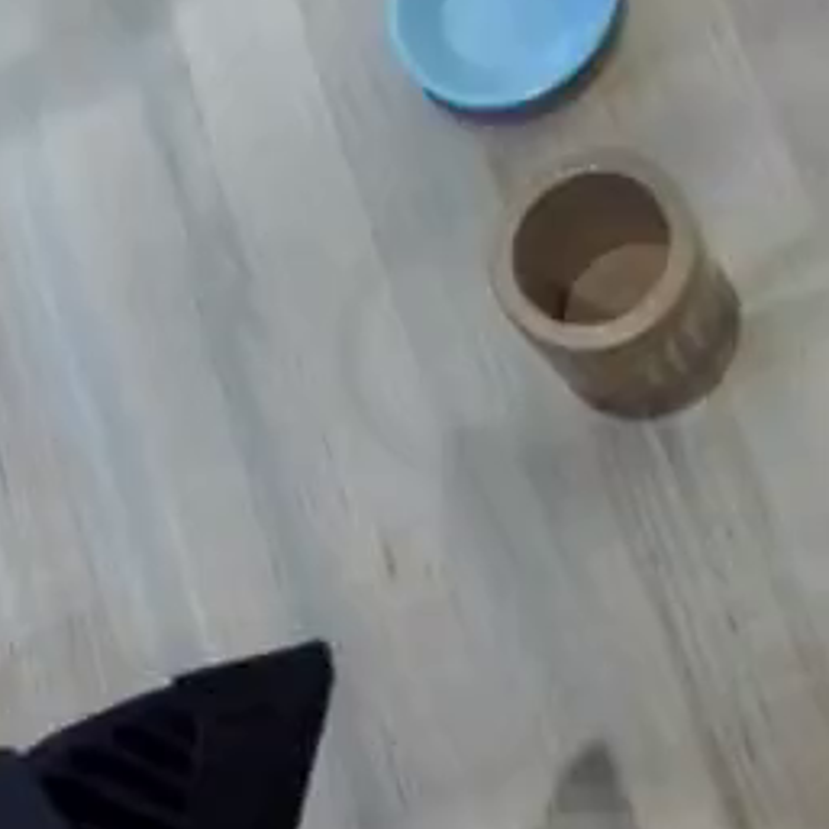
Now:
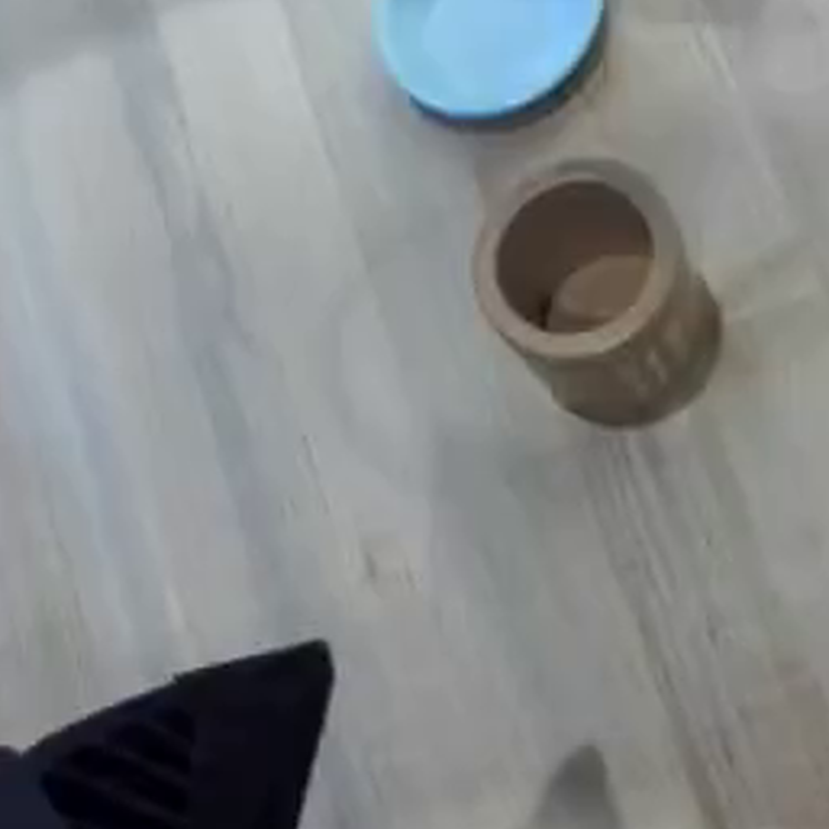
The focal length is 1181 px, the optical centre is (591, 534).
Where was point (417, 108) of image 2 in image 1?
[432, 100]
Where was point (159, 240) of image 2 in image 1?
[177, 236]
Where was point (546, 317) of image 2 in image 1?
[564, 309]
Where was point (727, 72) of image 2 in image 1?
[743, 60]
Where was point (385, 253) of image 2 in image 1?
[401, 247]
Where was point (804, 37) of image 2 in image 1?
[821, 23]
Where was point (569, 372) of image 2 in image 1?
[587, 364]
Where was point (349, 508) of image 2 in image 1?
[368, 502]
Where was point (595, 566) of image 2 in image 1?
[614, 558]
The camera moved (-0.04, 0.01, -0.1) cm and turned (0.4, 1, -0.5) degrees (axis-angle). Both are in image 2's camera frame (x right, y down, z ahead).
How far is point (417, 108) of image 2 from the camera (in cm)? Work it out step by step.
Same point in image 1: (432, 100)
Lens distortion: small
Corrected for the turn = (432, 100) rotated by (-0.4, -1, 0.5) degrees = (415, 107)
Disparity in x = 415 - 417 = -2 px, too small to triangulate
Depth ≈ 39.8 cm
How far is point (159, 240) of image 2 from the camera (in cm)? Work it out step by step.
Same point in image 1: (177, 236)
Lens distortion: small
Corrected for the turn = (177, 236) rotated by (-0.4, -1, 0.5) degrees = (157, 239)
Disparity in x = 157 - 159 = -2 px, too small to triangulate
Depth ≈ 41.2 cm
